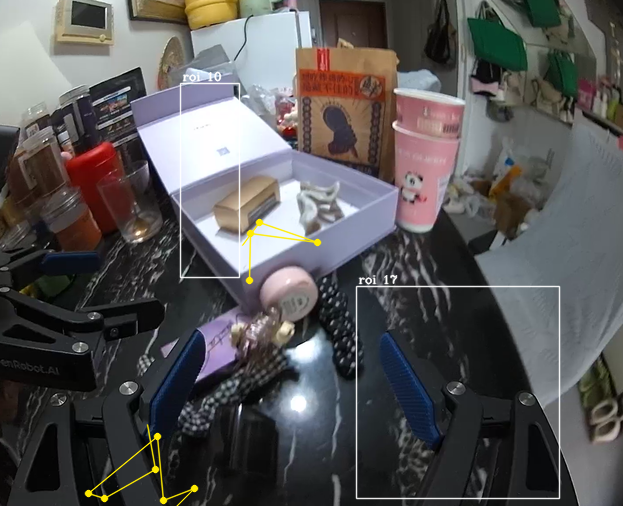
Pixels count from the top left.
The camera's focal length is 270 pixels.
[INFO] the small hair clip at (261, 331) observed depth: 7.3in
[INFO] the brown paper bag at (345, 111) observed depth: 14.4in
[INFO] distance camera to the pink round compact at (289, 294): 8.7in
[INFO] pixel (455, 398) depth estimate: 2.7in
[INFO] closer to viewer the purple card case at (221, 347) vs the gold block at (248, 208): The purple card case
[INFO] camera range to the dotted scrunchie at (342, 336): 8.0in
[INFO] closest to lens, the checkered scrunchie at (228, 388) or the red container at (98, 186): The checkered scrunchie
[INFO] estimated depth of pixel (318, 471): 5.6in
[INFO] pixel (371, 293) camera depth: 10.6in
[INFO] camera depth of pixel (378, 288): 10.7in
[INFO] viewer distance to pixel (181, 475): 5.2in
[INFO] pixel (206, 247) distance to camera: 10.8in
